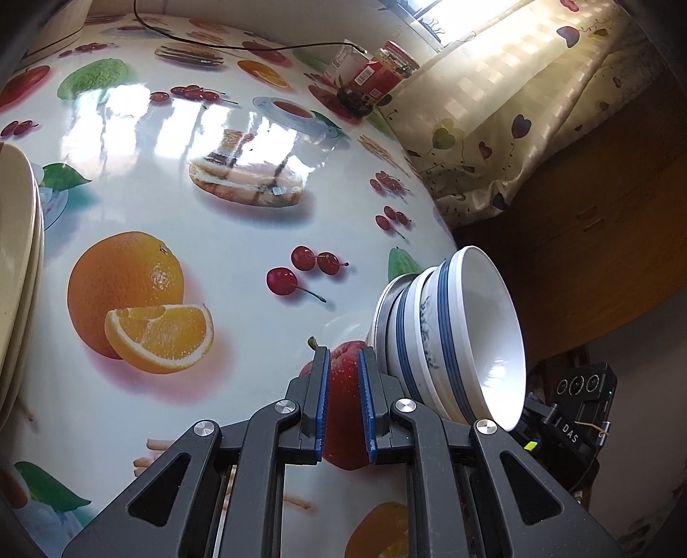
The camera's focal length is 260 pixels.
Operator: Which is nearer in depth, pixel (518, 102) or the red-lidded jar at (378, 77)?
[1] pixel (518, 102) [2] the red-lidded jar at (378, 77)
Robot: 2
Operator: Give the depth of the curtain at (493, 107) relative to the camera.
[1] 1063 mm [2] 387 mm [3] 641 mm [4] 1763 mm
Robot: 2
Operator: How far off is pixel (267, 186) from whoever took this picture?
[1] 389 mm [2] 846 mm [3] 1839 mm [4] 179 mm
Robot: 4
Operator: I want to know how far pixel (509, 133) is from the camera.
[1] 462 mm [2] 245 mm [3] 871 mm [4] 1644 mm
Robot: 1
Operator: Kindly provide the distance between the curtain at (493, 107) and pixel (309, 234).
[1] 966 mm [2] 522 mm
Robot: 2
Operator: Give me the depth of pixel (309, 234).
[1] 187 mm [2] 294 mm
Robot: 1
